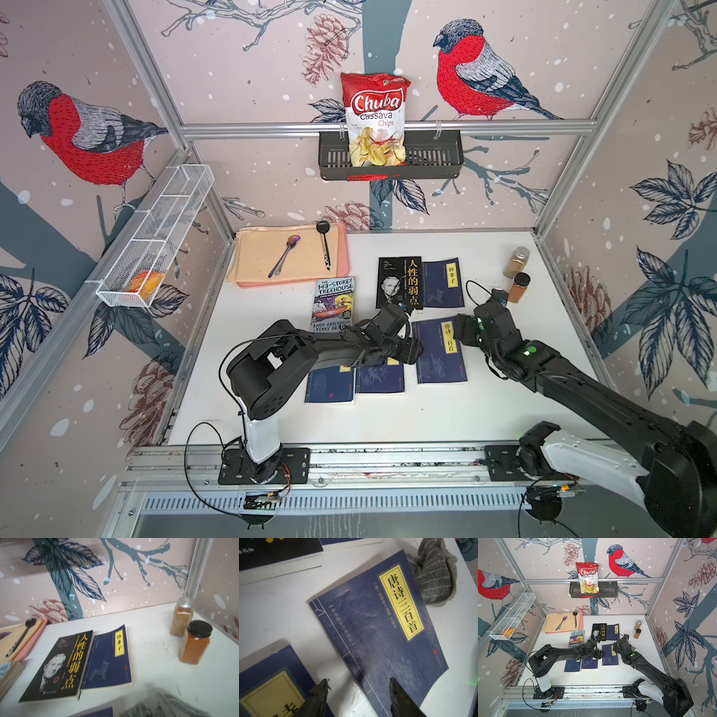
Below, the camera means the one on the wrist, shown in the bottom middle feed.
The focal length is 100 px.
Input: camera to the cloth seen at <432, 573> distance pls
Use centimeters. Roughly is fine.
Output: 16
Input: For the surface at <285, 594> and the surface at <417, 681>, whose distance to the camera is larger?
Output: surface at <417, 681>
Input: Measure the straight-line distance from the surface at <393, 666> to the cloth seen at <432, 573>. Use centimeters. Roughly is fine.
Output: 15
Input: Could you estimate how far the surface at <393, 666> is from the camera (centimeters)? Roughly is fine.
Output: 13
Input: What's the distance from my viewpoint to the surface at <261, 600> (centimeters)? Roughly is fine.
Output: 9
